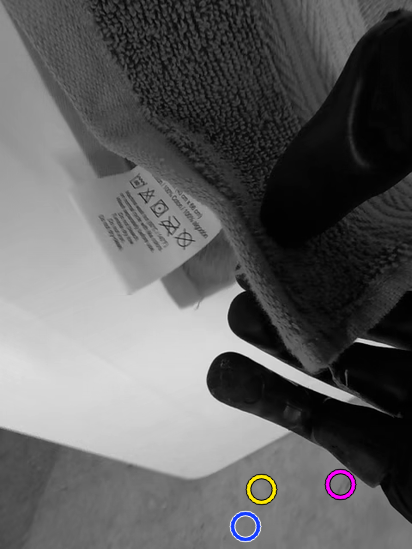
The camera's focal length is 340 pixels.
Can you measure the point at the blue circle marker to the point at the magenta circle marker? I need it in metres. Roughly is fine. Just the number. 0.17
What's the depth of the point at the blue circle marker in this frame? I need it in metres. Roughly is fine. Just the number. 0.55
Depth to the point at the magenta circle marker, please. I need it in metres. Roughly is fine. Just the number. 0.54
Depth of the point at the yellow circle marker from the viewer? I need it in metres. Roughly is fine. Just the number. 0.58
